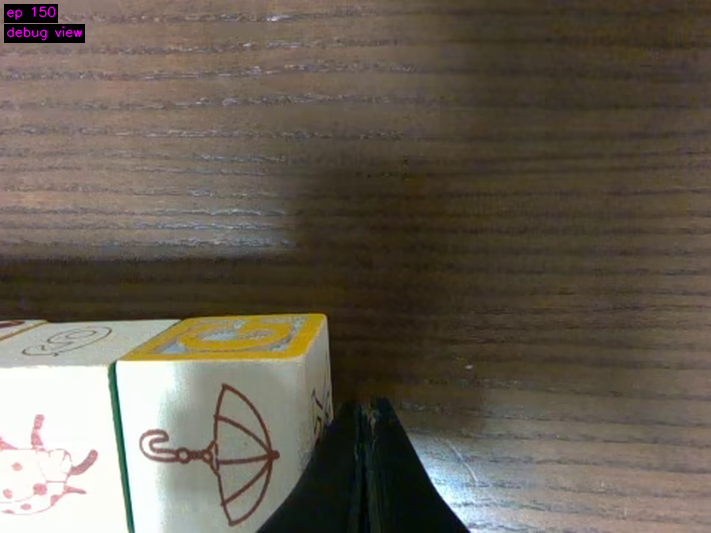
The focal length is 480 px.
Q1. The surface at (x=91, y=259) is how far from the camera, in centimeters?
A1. The surface at (x=91, y=259) is at a depth of 10.1 cm.

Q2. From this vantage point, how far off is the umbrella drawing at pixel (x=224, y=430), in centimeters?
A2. From the lens, the umbrella drawing at pixel (x=224, y=430) is about 7.2 cm away.

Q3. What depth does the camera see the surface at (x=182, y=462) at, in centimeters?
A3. The distance between the lens and the surface at (x=182, y=462) is 7.2 cm.

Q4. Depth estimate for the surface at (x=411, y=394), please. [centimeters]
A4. In this image, the depth of the surface at (x=411, y=394) is roughly 10.0 cm.

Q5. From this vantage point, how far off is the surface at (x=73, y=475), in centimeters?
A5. The z-distance from the camera to the surface at (x=73, y=475) is 7.3 cm.

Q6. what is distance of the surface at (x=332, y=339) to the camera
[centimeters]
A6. The z-distance from the camera to the surface at (x=332, y=339) is 9.9 cm.

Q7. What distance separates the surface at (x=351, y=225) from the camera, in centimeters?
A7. The z-distance from the camera to the surface at (x=351, y=225) is 9.6 cm.

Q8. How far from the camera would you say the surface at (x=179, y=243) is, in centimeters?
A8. The camera depth at the surface at (x=179, y=243) is 9.9 cm.

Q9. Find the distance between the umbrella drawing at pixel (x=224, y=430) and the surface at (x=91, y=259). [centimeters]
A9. The Euclidean distance from the umbrella drawing at pixel (x=224, y=430) to the surface at (x=91, y=259) measures 5.4 cm.

